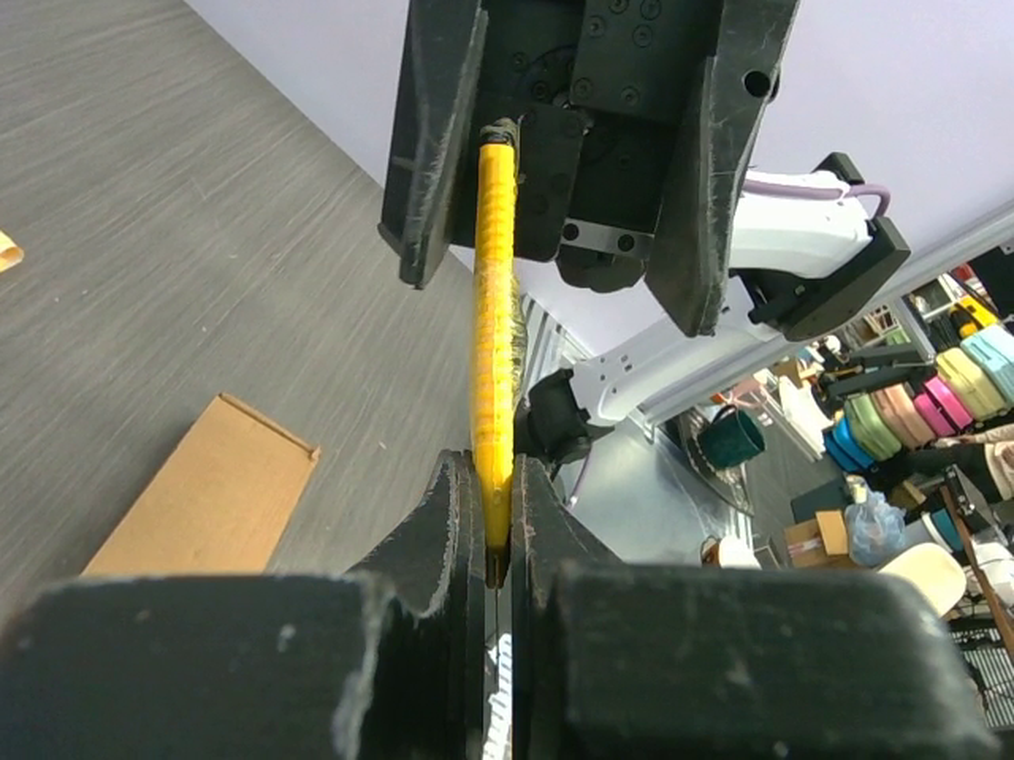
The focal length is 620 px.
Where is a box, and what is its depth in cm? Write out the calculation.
Location: (206, 499)
Edges: (154, 476), (268, 562)
Size in pixels = √((268 - 154)² + (562 - 476)²) = 143 px
Physical size ≈ 9.4 cm
Distance from the camera = focal length · physical size / size in pixels = 620 · 9.4 / 143 = 40.8 cm
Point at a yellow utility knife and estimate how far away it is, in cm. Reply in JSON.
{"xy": [498, 317], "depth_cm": 14.2}
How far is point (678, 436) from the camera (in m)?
1.081
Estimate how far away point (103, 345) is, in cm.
47.0
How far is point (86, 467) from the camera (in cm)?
42.2
